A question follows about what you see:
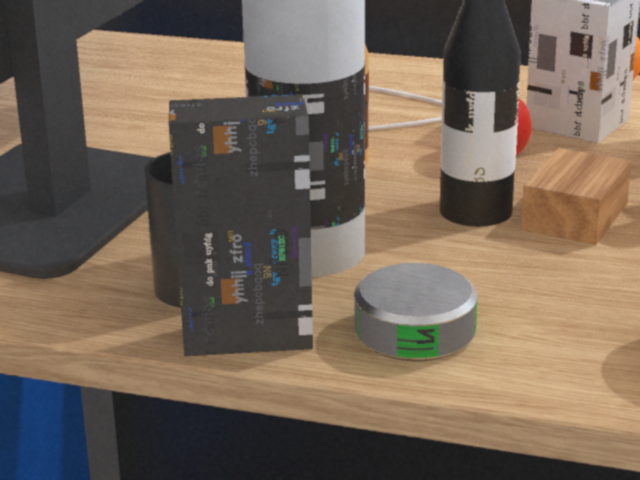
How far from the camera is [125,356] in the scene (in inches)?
38.46

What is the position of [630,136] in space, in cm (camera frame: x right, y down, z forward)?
(28.5, -9.5, 131.0)

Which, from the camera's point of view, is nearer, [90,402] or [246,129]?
[246,129]

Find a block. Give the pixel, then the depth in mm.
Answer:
[576, 195], 1106 mm

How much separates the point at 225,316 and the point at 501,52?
30.7 centimetres

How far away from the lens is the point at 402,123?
1.334 meters

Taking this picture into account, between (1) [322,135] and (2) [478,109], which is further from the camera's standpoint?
(2) [478,109]

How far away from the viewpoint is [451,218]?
45.47 inches

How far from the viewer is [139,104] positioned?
1401 millimetres

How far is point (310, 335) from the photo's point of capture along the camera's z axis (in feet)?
3.201

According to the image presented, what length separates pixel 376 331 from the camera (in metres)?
0.963

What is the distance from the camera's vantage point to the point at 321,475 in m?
1.974

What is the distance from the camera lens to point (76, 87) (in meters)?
1.150

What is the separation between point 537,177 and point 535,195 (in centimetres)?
2.1

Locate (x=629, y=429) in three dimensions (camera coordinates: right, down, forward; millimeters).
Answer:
(193, 118, 890)

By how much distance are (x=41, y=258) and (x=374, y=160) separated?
329mm

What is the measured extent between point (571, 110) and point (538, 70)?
0.047m

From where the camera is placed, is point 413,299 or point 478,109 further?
point 478,109
